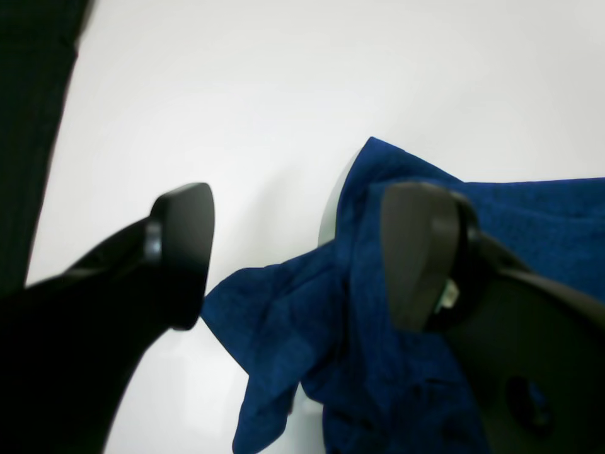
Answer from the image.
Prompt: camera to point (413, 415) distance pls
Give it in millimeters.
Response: 156

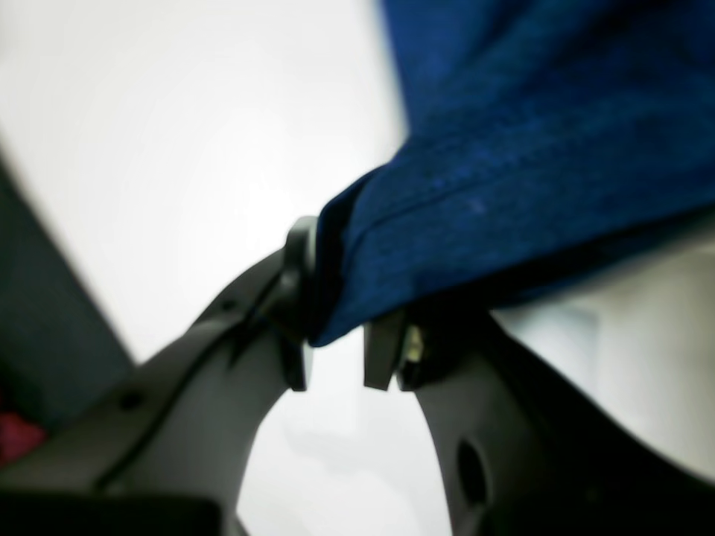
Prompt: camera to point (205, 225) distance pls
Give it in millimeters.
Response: 192

